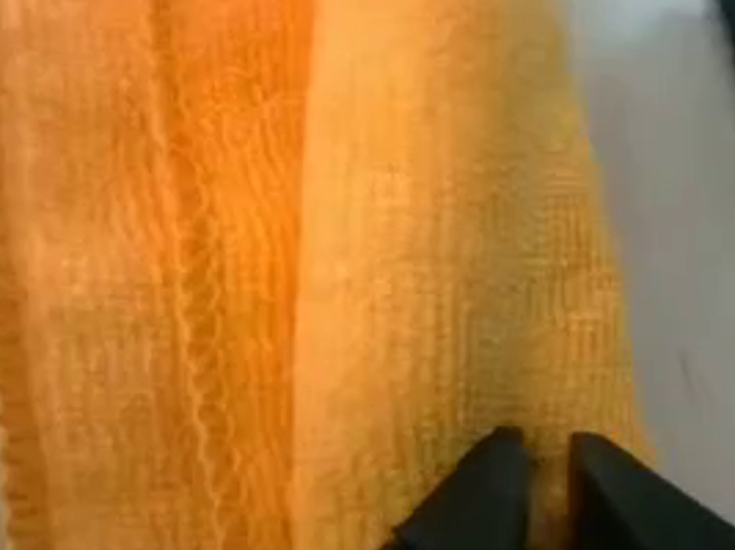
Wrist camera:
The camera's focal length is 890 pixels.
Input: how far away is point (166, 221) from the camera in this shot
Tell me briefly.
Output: Depth: 10.7 cm.
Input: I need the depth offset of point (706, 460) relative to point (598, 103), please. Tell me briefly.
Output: Approximately -2.2 cm.
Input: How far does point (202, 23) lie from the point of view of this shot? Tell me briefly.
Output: Roughly 12.2 cm.
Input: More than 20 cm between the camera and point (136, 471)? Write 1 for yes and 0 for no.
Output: 0
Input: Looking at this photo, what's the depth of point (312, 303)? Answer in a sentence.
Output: The camera is 10.4 cm from point (312, 303).
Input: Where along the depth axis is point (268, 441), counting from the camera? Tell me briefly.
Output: About 10.2 cm.
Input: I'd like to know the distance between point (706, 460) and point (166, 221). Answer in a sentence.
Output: I'd say 9.3 cm.
